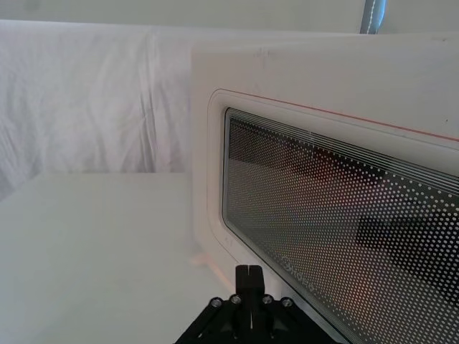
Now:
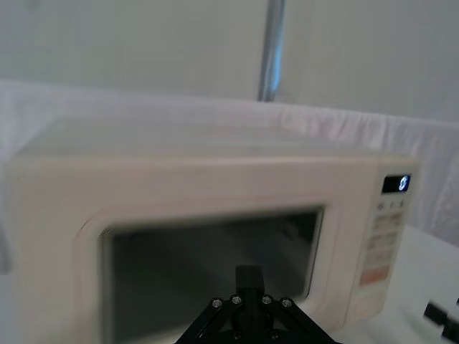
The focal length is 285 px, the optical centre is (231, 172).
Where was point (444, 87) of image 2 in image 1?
out of view
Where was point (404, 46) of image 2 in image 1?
out of view
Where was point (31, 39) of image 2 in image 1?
out of view
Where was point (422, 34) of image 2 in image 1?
out of view
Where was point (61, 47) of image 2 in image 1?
out of view
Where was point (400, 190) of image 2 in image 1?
out of view
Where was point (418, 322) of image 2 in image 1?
out of view
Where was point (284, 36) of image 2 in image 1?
out of view
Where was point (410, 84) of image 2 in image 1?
out of view
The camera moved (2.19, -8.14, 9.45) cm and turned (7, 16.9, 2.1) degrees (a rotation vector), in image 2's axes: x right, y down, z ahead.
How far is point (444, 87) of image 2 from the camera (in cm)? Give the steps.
Same point in image 1: out of view, so can't triangulate
Depth by eye ≈ 119.0 cm
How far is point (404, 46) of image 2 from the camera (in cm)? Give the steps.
Same point in image 1: out of view, so can't triangulate
Depth by eye ≈ 104.8 cm
